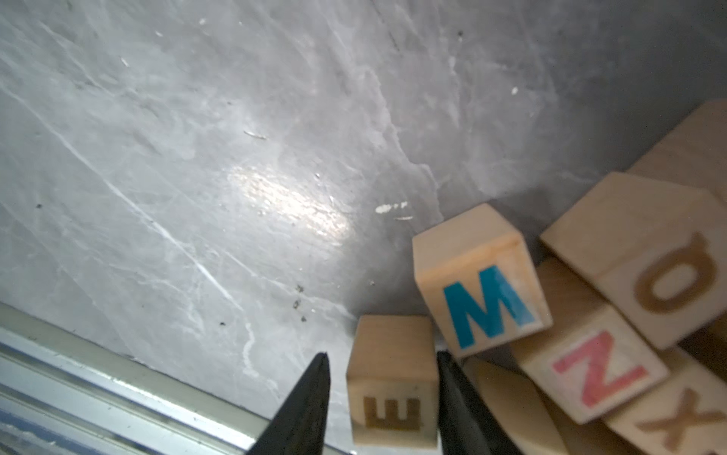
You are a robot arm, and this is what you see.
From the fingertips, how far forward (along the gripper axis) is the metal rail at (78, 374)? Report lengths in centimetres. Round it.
about 2cm

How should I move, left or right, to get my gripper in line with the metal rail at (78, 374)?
left

